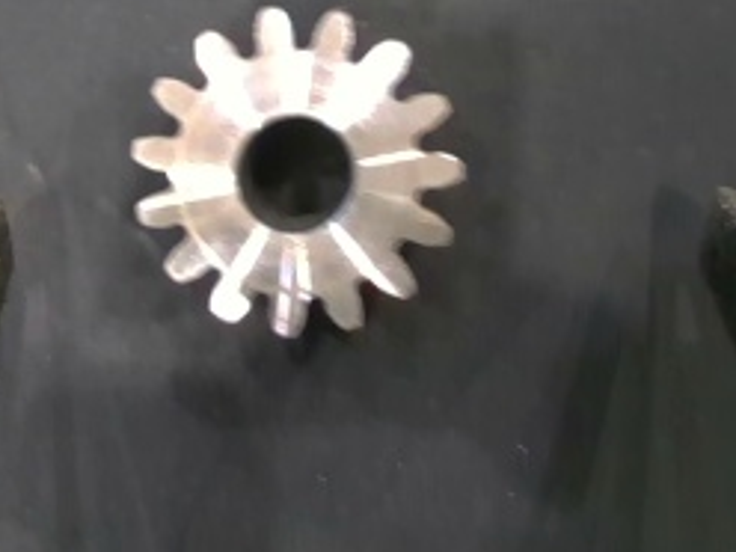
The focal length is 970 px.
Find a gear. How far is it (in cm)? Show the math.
Position in the image: (280, 164)
Endpoints: (284, 14), (311, 303)
Size in pixels = sqrt((311 - 284)**2 + (303 - 14)**2) = 290 px
Real size ~ 3.9 cm
Depth = focal length * real size / size in pixels = 970 * 3.9 / 290 = 13.0 cm
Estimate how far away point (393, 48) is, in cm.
12.6
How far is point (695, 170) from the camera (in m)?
0.143
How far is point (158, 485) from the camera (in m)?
0.159
